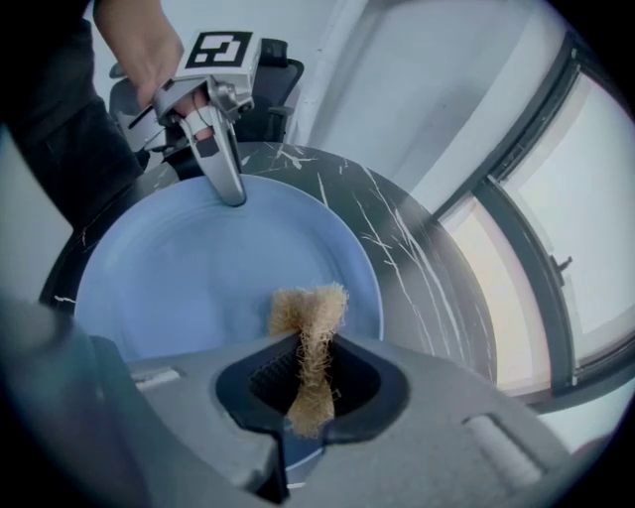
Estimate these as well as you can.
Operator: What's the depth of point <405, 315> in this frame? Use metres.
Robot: Approx. 0.158 metres
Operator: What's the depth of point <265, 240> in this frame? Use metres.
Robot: Approx. 0.149 metres
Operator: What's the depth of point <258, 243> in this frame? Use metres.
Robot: Approx. 0.145 metres
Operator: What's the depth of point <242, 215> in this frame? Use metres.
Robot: Approx. 0.155 metres
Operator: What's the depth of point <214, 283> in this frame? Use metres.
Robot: Approx. 0.111 metres
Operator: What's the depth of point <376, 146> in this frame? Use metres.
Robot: Approx. 0.503 metres
